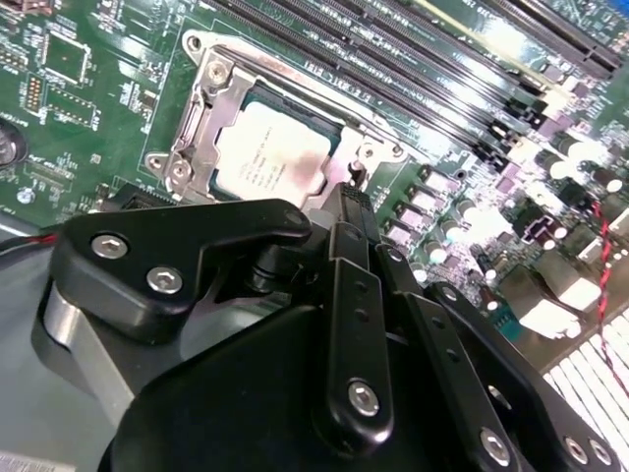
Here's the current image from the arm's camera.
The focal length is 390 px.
From the camera, how far is the surface at column 78, row 310 (millimeters)?
72 millimeters
Find the silver cpu cover and give the pixel.
column 201, row 112
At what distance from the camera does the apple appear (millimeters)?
no apple visible
